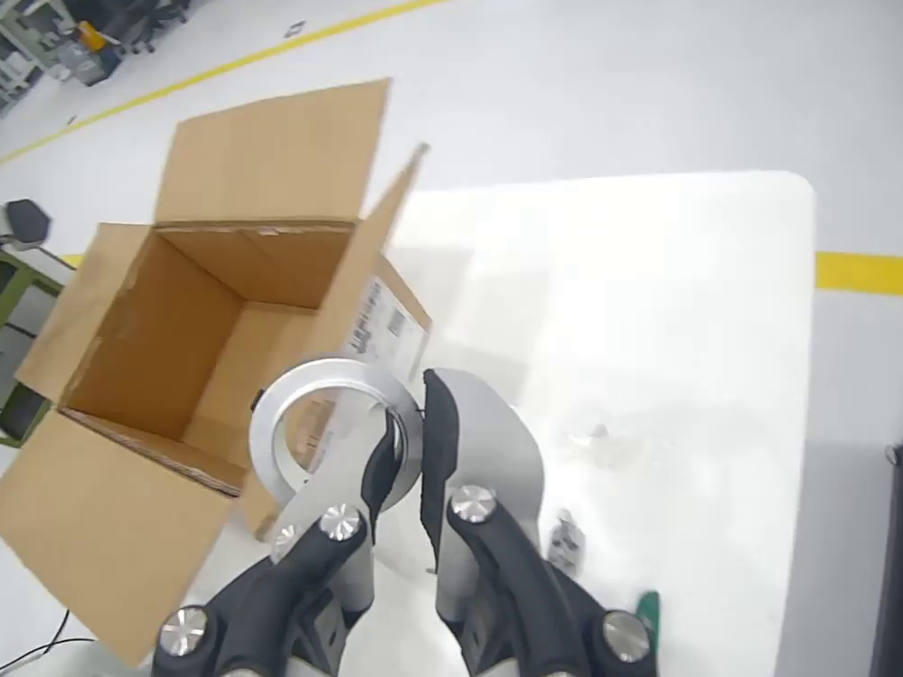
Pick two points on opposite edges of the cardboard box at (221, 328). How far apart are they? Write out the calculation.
Physical size ≈ 44.7 cm
Edges: (24, 563), (376, 145)
Size in the image = √((376 - 24)² + (563 - 145)²) = 546 px
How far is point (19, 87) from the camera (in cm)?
367.5
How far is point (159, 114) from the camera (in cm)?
248.2
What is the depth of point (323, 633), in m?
0.077
